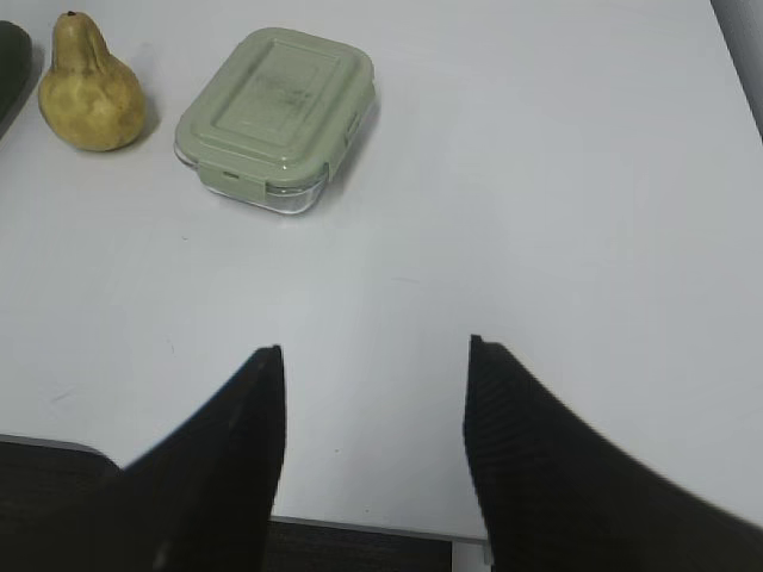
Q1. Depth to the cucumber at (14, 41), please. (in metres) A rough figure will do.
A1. ~0.46 metres

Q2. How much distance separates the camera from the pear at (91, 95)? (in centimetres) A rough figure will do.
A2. ~39 centimetres

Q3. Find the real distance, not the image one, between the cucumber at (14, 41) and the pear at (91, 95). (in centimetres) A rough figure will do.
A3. ~13 centimetres

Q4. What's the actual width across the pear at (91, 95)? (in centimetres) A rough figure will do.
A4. ~6 centimetres

